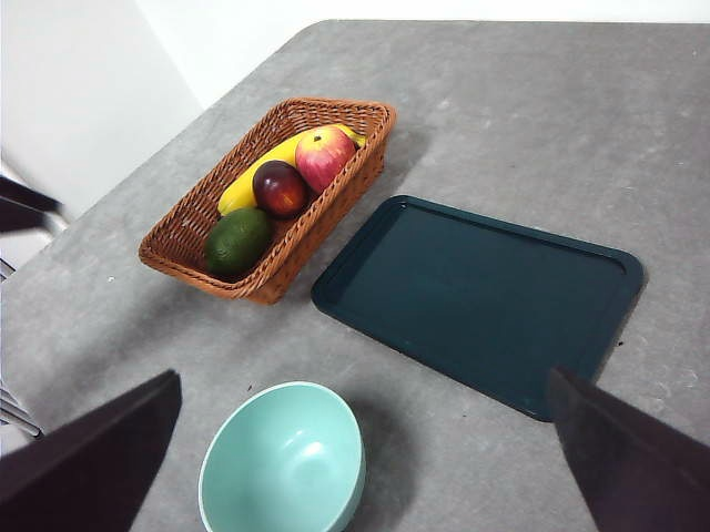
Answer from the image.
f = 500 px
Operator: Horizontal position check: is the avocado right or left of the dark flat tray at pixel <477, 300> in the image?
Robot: Left.
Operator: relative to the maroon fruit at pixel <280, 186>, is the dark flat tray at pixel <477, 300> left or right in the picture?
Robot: Right.
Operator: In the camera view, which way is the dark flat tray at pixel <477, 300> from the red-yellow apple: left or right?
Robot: Right.
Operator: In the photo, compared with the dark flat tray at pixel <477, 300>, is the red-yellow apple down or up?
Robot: Up.
